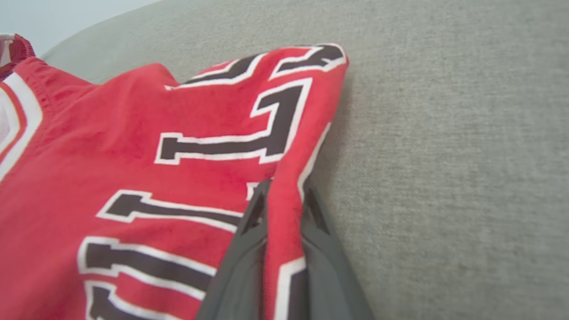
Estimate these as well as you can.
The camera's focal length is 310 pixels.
Report the depth value at the spot at pixel (73, 160). 5.4 inches from the camera.
Check the photo: how much farther is the spot at pixel (552, 17) than the spot at pixel (490, 162)? 0.9 inches farther.
Relative to the camera, is the spot at pixel (270, 130) farther off than the spot at pixel (509, 296)? (Y/N) Y
How far is it from the spot at pixel (270, 130) over to the spot at pixel (498, 17)? My estimate is 4.1 inches.
How far is the spot at pixel (509, 296) away from the spot at pixel (416, 284)? About 0.8 inches, straight-line.
So how far away from us is the spot at pixel (498, 17) in this picture? Roughly 4.8 inches.
Compute the norm of the vector from the spot at pixel (73, 160) to the spot at pixel (490, 162). That's roughly 6.4 inches.
Tell me the distance from the viewpoint to the spot at pixel (416, 284). Around 3.1 inches.
